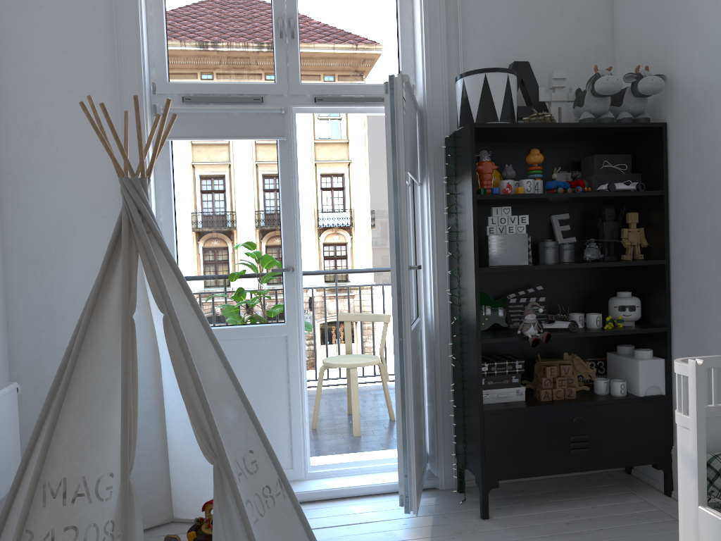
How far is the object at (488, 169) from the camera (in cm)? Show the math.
Edge pixels: (482, 150), (491, 193)
True size: about 19.2 cm
Size in pixels = sqrt((491 - 482)^2 + (193 - 150)^2) = 44 px
Focal length: about 620 px
Distance = focal length * true size / size in pixels = 620 * 19.2 / 44 = 270.5 cm
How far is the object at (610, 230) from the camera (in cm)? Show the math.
Edge pixels: (613, 207), (604, 261)
True size: about 25.8 cm
Size in pixels = sqrt((613 - 604)^2 + (261 - 207)^2) = 55 px
Distance = focal length * true size / size in pixels = 620 * 25.8 / 55 = 290.8 cm
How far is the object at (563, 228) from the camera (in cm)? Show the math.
Edge pixels: (559, 214), (567, 243)
True size: about 14.3 cm
Size in pixels = sqrt((567 - 559)^2 + (243 - 214)^2) = 30 px
Distance = focal length * true size / size in pixels = 620 * 14.3 / 30 = 295.5 cm
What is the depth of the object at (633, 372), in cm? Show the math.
Edge pixels: (607, 370), (665, 370)
True size: about 27.1 cm
Size in pixels = 665 - 607 = 58 px
Distance = focal length * true size / size in pixels = 620 * 27.1 / 58 = 289.7 cm
